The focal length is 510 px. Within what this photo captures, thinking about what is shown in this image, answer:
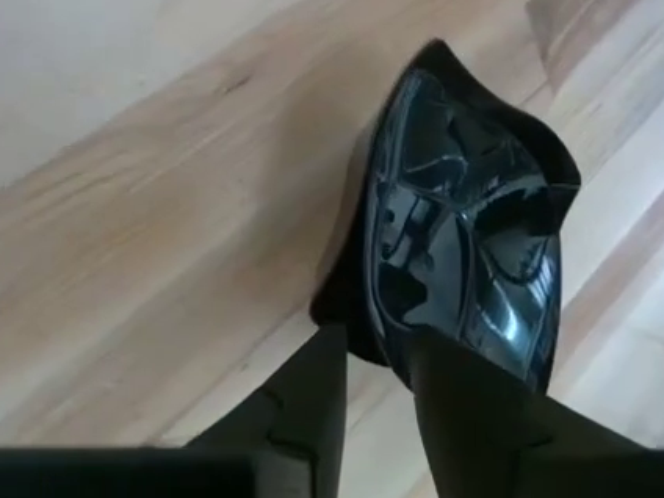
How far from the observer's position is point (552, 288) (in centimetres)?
15.4

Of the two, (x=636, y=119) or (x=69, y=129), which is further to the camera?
(x=636, y=119)

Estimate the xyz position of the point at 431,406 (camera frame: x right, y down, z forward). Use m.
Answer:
(0.017, 0.028, 0.089)

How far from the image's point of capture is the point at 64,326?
13.2 cm

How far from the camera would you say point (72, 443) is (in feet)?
0.449

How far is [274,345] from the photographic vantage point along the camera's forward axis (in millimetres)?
165

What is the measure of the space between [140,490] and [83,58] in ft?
0.396

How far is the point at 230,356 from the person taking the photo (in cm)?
15.8

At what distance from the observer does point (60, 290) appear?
0.130 m

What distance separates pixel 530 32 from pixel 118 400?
0.202 metres

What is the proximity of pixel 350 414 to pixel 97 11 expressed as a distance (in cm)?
14.8

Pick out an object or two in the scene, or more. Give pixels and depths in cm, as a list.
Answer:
- deep black mini shaped plate (465,240): 13.7 cm

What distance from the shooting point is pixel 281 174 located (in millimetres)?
157

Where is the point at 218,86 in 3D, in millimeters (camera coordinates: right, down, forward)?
(-32, -46, 144)

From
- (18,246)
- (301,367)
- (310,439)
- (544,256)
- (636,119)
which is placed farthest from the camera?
(636,119)

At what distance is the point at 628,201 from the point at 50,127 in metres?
0.261

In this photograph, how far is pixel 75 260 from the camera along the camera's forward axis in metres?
0.131

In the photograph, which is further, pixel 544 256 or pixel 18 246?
pixel 544 256
